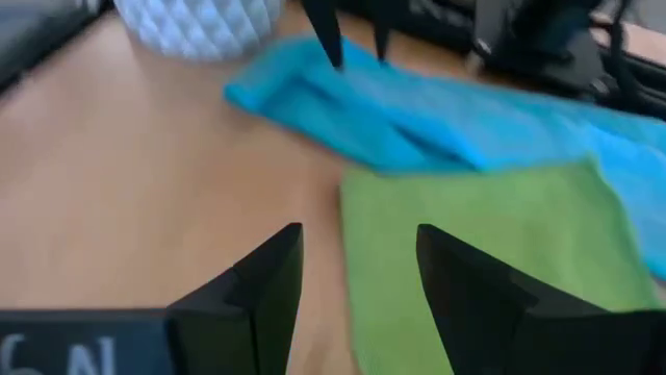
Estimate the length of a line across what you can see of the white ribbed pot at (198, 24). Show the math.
True size ≈ 10.2 cm
Opposite edges: (129, 31), (273, 31)
Size in the image = 273 - 129 = 144 px
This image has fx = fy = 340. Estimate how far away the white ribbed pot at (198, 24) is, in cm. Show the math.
Depth = focal length × true size / size in the image = 340 × 10.2 / 144 = 24.1 cm
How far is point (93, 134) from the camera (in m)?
0.20
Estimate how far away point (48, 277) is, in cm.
15.9
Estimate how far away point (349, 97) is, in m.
0.23
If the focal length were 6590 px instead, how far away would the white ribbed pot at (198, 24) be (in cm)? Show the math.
Depth = focal length × true size / size in the image = 6590 × 10.2 / 144 = 466.8 cm
